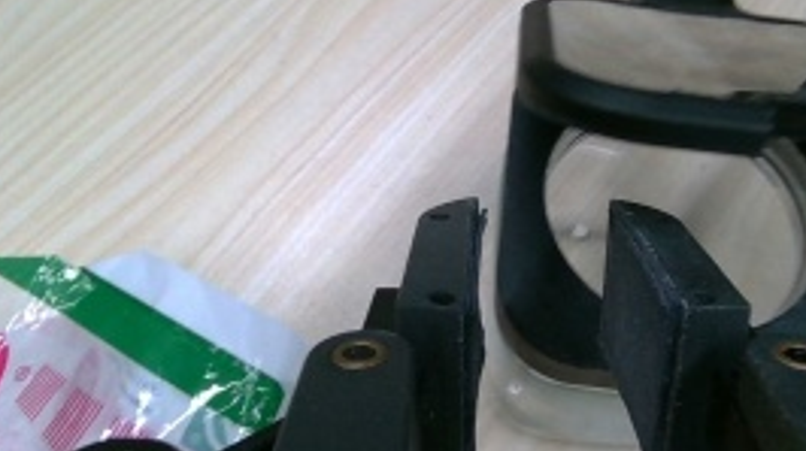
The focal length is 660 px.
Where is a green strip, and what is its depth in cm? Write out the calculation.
Position in the image: (237, 391)
Edges: (122, 348), (147, 307)
Size in the image = sqrt((147 - 122)^2 + (348 - 307)^2) = 48 px
Real size: about 1.0 cm
Distance = focal length * real size / size in the image = 660 * 1.0 / 48 = 13.8 cm
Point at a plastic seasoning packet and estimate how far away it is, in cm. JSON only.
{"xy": [34, 355], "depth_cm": 15.0}
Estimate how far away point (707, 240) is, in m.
0.222
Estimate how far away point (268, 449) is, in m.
0.071
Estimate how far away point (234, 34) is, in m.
0.247
